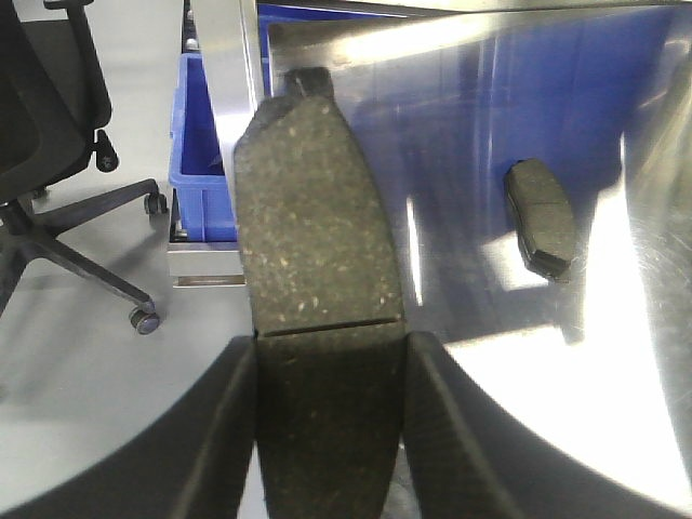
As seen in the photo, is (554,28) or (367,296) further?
(554,28)

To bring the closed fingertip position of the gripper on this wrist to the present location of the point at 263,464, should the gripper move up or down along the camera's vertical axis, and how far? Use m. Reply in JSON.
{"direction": "down", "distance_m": 0.026}

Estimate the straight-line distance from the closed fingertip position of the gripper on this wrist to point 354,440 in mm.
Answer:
22

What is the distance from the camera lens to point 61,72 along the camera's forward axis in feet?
3.04

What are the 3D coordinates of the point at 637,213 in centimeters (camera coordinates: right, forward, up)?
(22.1, 38.9, 1.5)

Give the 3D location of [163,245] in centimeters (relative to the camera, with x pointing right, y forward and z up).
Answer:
(-42.8, 135.0, -2.9)

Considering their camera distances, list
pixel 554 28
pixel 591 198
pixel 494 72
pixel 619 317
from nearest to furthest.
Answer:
1. pixel 619 317
2. pixel 591 198
3. pixel 494 72
4. pixel 554 28

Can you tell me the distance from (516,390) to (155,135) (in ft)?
4.83

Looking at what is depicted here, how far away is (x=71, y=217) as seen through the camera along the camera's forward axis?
4.055 feet

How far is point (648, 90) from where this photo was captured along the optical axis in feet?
1.61

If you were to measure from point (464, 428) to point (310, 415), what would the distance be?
53 millimetres

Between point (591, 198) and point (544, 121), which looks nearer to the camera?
point (591, 198)

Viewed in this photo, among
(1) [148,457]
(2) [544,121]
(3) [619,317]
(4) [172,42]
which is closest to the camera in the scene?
(1) [148,457]

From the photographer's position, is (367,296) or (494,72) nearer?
(367,296)

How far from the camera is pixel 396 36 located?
55.1 cm

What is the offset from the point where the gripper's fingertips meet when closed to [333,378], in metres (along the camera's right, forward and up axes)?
(0.000, 0.006, -0.004)

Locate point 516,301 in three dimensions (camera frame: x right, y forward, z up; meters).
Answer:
(0.115, 0.337, -0.042)

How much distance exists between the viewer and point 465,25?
1.856 feet

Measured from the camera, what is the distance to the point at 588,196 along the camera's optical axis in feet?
1.31

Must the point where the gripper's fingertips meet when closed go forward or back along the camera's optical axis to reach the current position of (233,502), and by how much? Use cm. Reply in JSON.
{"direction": "back", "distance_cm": 2.9}

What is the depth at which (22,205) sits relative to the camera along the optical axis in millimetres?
1143

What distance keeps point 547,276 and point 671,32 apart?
385 mm

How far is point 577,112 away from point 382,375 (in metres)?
0.42

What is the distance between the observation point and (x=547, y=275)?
0.35m

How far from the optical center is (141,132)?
1.58 meters

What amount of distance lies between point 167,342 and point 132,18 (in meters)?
1.34

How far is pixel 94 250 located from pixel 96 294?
0.14m
